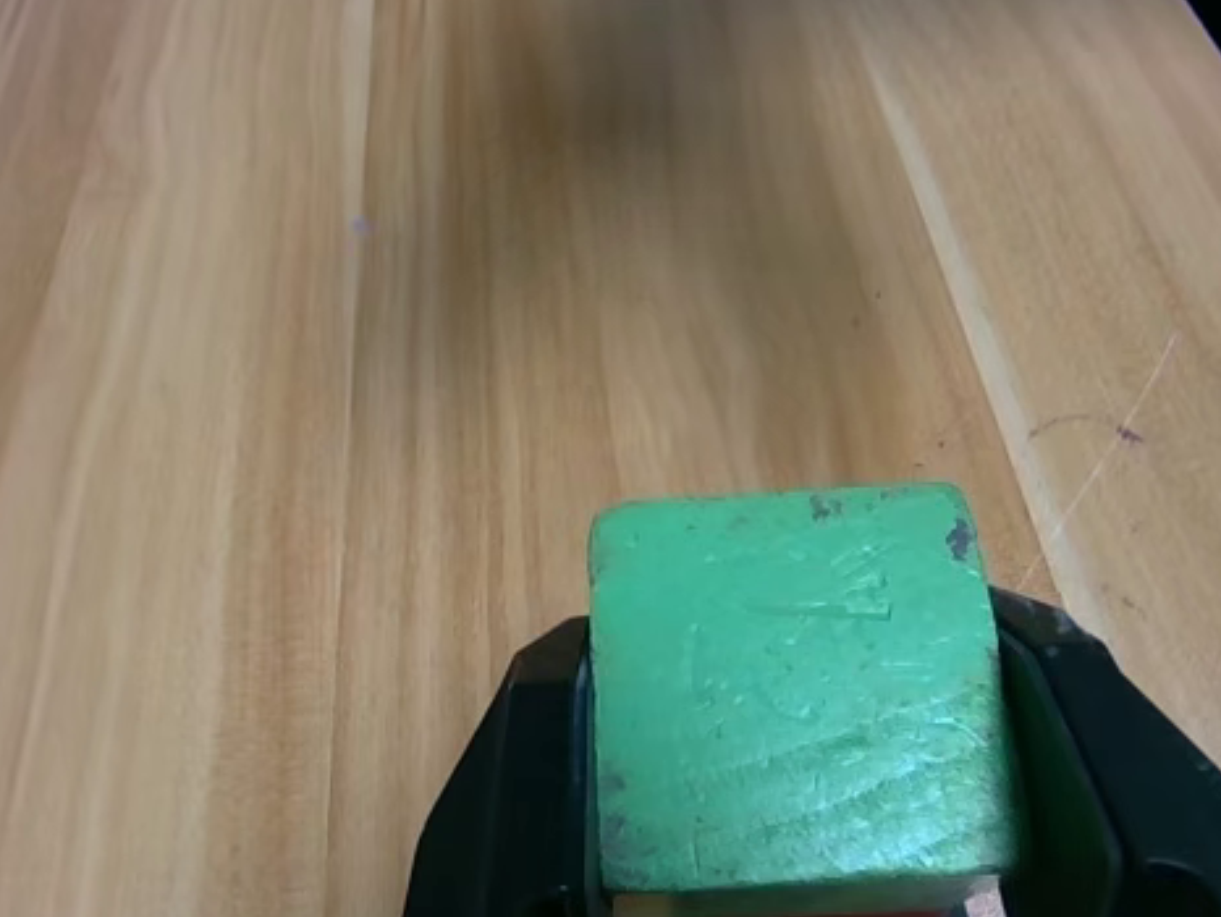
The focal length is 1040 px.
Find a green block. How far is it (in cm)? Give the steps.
Position in the image: (803, 737)
Edges: (786, 495), (814, 913)
Size in the image = √((814 − 786)² + (913 − 495)²) = 419 px
Physical size ≈ 4.7 cm
Distance = focal length × physical size / size in the image = 1040 × 4.7 / 419 = 11.7 cm
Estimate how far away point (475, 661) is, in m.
0.192
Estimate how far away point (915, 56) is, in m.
0.277
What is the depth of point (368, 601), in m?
0.199
